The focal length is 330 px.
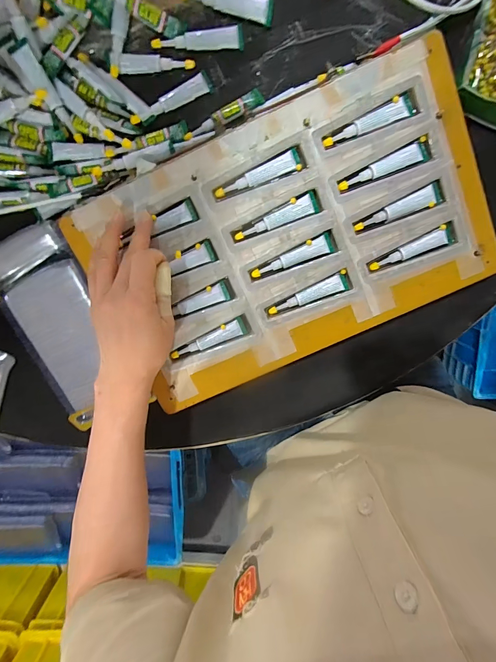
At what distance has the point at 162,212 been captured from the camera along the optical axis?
32.3 cm

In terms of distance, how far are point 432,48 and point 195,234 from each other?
0.876ft

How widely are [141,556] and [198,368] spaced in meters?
0.185

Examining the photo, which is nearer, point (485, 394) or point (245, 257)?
point (245, 257)

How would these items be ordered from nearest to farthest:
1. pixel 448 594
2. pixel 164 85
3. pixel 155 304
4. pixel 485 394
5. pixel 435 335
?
1. pixel 448 594
2. pixel 155 304
3. pixel 164 85
4. pixel 435 335
5. pixel 485 394

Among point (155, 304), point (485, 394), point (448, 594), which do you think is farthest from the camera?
point (485, 394)

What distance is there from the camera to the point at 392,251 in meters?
0.337

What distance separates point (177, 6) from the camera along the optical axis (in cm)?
31.7

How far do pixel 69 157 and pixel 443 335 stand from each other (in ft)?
1.480

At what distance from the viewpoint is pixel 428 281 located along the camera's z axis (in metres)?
0.343

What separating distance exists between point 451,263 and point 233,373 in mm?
249

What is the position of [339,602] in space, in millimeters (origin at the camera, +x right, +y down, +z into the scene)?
(48, 143, 175)

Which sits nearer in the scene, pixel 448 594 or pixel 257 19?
pixel 448 594

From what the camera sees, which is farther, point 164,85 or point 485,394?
point 485,394

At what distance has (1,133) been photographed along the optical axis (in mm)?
329

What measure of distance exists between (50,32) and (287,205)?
10.71 inches

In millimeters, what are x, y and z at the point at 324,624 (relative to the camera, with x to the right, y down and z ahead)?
(39, 149, 170)

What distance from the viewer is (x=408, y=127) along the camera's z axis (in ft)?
1.015

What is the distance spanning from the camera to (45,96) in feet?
1.032

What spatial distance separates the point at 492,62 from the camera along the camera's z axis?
1.056ft

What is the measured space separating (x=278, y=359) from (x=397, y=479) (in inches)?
6.46

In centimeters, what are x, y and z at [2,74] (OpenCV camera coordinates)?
(-23.0, -24.0, 31.3)

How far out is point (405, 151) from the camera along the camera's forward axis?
0.317m
